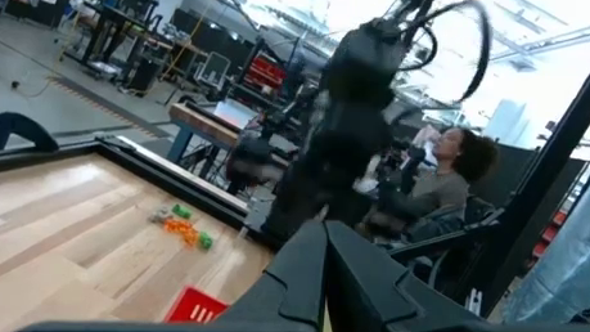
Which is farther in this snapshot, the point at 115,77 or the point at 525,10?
the point at 115,77

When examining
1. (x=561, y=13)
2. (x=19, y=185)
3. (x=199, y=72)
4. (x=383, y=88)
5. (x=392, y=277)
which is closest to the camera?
(x=392, y=277)

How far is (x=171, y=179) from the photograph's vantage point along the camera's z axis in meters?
0.789

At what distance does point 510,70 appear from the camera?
4620 millimetres

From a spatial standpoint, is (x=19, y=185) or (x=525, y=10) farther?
(x=525, y=10)

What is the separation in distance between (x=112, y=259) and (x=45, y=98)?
3.851 m

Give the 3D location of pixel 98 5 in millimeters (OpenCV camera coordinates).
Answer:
(-2460, -2001, 5153)

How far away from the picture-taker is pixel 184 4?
509.3 centimetres

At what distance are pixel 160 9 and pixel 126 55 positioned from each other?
0.757 metres

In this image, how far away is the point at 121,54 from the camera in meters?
5.362

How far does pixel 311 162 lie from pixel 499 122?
487.1 cm

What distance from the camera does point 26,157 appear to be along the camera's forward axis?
567 mm

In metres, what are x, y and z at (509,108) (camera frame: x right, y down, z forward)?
(2.378, -0.634, 4.621)

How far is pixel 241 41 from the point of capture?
5.077 m

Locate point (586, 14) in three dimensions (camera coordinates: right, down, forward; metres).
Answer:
(2.551, -1.321, 3.639)

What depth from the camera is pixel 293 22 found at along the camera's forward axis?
503.4 centimetres

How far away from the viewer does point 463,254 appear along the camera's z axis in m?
0.787

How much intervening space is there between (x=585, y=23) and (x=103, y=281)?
4.594 m

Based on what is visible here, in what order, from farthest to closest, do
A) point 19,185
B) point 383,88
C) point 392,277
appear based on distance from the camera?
point 19,185, point 383,88, point 392,277

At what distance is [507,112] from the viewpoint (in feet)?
15.213

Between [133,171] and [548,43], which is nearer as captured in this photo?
[133,171]

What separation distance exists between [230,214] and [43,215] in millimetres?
341

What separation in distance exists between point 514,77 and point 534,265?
2.632m
